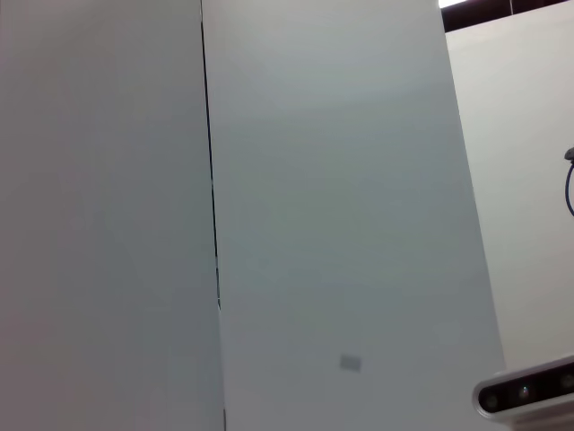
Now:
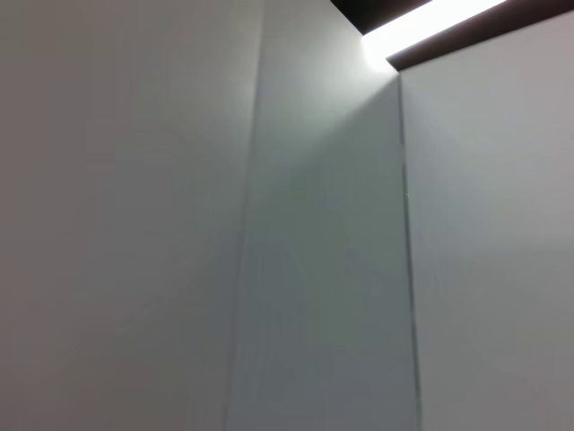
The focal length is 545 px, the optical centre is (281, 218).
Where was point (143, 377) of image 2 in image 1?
out of view
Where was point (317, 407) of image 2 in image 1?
[113, 282]
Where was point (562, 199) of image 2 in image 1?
[355, 61]
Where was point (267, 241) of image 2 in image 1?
[36, 103]
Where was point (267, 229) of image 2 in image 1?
[35, 88]
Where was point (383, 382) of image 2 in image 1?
[186, 252]
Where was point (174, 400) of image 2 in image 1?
out of view
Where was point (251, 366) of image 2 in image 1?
[26, 247]
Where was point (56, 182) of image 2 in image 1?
out of view
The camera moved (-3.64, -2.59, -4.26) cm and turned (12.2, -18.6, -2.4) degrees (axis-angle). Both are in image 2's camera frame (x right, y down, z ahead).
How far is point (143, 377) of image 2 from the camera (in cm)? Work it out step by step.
Match in image 1: out of view, so can't triangulate
Depth by eye ≈ 50.9 cm
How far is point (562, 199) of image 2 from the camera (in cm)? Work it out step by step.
Match in image 1: (355, 61)
Lens distortion: small
Without the rotation = (355, 61) rotated by (-12.2, 18.6, 2.4) degrees = (549, 180)
Shift in y = 180 - 199 = -19 px
Pixels from centre = 180 - 218 = -38 px
Depth = (focal length · move down - pixels from centre · move ahead) / shift = (545 · (-2.59) - (-38) · (-4.26)) / (-19) = (-1411.55 - 161.88) / (-19) = -1573.43 / (-19) = 82.8 cm
